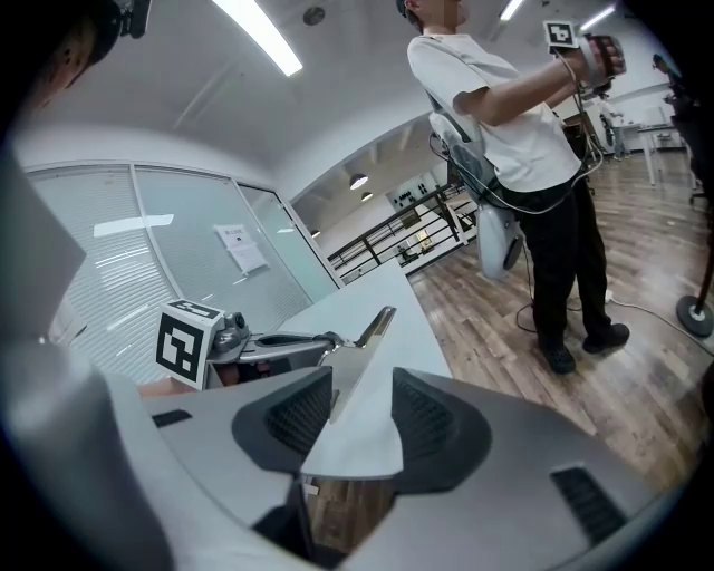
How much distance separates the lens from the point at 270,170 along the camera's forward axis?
230.0cm

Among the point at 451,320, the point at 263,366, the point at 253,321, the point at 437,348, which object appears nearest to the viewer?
the point at 263,366

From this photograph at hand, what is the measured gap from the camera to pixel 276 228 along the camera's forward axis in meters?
1.873

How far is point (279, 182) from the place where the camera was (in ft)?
7.682

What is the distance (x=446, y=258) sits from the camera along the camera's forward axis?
90.87 inches

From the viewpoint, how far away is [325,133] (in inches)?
79.61

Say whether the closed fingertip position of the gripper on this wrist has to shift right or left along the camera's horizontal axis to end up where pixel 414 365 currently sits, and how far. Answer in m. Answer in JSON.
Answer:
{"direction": "right", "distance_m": 0.098}

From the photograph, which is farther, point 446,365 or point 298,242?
point 298,242

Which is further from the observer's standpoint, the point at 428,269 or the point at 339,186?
the point at 339,186

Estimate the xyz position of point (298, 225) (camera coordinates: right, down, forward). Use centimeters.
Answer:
(-95.0, -91.3, 242.6)

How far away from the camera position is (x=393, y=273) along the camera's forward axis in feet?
2.480

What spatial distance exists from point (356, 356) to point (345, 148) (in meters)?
2.816

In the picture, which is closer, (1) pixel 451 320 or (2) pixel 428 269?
(1) pixel 451 320

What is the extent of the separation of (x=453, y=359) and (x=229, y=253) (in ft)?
5.727

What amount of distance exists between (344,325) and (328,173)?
2556mm

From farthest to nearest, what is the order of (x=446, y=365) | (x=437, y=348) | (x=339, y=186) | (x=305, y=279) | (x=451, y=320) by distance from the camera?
(x=339, y=186), (x=305, y=279), (x=451, y=320), (x=437, y=348), (x=446, y=365)

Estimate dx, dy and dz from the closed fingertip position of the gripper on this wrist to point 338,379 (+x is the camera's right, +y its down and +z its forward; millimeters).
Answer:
(-16, 49, 61)

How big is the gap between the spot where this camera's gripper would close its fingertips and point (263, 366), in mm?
106

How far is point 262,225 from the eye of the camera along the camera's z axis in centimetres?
159.4

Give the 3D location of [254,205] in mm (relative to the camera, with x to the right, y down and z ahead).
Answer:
(-1212, -915, 1652)

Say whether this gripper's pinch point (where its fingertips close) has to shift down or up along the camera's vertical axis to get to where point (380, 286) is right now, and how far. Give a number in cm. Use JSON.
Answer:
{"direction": "up", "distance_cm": 4.9}

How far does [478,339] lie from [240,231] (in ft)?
6.645

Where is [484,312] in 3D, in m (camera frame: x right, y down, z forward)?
(0.945, 0.211, 1.103)

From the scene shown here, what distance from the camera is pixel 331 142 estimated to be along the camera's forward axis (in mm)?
2060

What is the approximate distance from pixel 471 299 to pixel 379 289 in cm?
109.8

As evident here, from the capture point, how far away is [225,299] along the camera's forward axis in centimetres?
89.3

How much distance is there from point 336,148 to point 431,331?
2.805 m
